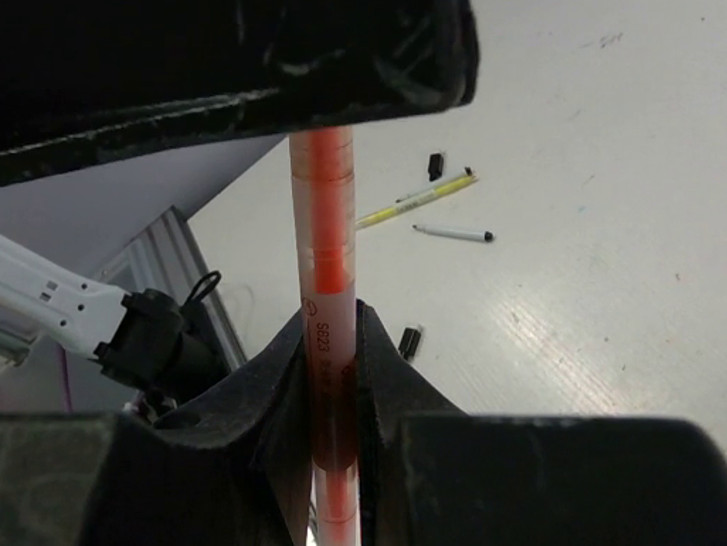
From where the picture was taken, the surface at <245, 6> is about 1.8 inches away.
Measured from the camera, the closer of the surface at <250, 263> and the surface at <679, 397> is the surface at <679, 397>.
The z-distance from the camera to the surface at <722, 400> is 15.5 inches.
Comparing the surface at <292, 324> with the surface at <80, 379>, the object at greater depth is the surface at <80, 379>.
